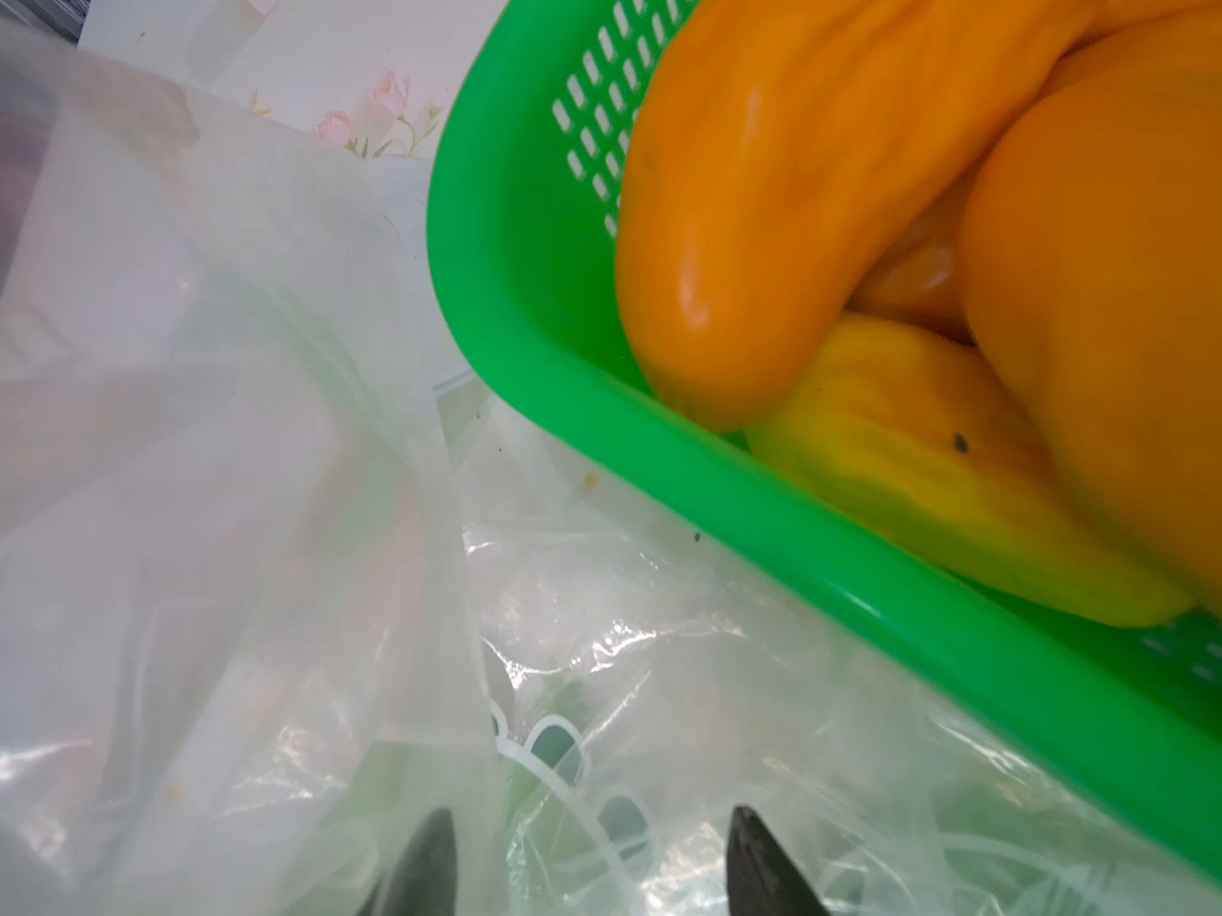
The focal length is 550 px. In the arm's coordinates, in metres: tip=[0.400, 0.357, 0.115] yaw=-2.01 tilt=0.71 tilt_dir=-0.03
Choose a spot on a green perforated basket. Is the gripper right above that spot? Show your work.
Green perforated basket: pixel (1167, 717)
Where the gripper would land: (687, 731)
Offset right in the image ≈ 0.087 m
Offset up in the image ≈ 0.021 m
Image right, in the arm's axes = (cos(yaw), sin(yaw)) = (cos(-2.01), sin(-2.01)) = (-0.425, -0.905)
Image up, in the arm's axes = (-sin(yaw), cos(yaw)) = (0.905, -0.425)
Move = offset right * image right + offset up * image up = 0.087 * (-0.425, -0.905) + 0.021 * (0.905, -0.425) = (-0.018, -0.088) m
Target = tip + move = (0.400, 0.357) + (-0.018, -0.088) = (0.382, 0.269) m
Length of the move = sqrt((-0.018)^2 + (-0.088)^2) = 0.090 m
Lined up (within 0.02 m)? 0.090 >= 0.02, so no
